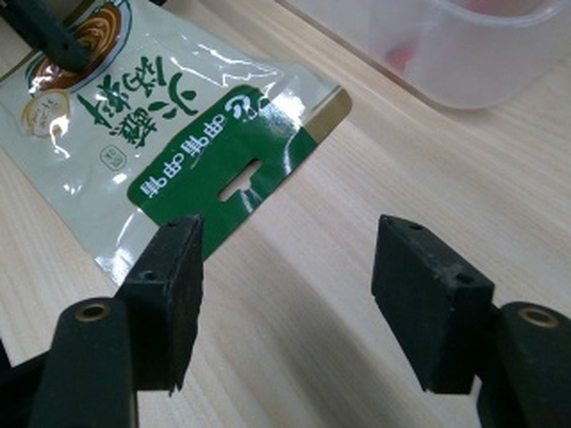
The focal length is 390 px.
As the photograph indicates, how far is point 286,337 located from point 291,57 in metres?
0.138

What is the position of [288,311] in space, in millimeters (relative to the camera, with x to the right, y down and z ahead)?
(1, 35, 140)

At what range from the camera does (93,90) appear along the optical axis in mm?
187

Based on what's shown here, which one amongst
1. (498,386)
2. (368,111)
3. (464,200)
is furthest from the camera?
(368,111)

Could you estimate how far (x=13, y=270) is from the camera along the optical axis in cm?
15.7

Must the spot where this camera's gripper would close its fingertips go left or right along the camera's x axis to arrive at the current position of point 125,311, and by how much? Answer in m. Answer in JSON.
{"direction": "left", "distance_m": 0.027}

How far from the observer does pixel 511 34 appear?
12.6cm

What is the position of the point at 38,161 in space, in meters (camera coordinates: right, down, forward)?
(-0.122, -0.026, 0.180)

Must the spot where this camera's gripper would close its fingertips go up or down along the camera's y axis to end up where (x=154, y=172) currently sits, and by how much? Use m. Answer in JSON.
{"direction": "up", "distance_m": 0.025}

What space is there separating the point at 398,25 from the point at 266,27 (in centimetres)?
8.5

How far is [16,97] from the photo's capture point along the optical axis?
0.669 ft

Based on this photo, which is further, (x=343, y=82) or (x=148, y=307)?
(x=343, y=82)

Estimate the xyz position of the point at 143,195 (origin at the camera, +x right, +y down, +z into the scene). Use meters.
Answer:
(-0.062, -0.008, 0.163)

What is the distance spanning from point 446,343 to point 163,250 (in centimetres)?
5.8

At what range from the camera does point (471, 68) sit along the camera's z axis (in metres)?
0.143

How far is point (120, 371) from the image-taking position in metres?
0.052

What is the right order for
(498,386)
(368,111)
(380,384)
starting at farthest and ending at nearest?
(368,111)
(380,384)
(498,386)

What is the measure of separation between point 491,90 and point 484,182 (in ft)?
0.115

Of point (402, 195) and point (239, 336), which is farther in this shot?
point (402, 195)

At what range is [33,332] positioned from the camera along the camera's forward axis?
5.65 inches

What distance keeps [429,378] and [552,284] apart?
3.43 inches

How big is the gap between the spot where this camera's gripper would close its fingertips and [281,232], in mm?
42

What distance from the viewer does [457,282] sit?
71mm

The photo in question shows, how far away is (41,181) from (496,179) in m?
0.198

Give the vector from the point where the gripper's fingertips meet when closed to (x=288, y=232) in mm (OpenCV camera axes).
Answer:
(2, 1, 41)

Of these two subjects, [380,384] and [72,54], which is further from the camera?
[72,54]

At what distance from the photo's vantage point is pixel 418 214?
0.502 ft
